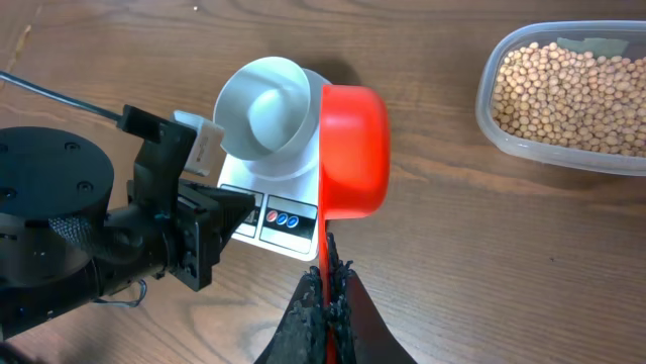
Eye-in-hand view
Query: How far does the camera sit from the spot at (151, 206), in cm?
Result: around 24.4 cm
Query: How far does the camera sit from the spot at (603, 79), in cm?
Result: around 27.1 cm
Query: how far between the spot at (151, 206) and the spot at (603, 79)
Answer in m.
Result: around 0.378 m
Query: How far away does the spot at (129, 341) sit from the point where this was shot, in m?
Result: around 0.442 m
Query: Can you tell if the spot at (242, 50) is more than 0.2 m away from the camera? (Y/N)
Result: Y
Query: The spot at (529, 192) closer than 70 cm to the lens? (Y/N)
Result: Y
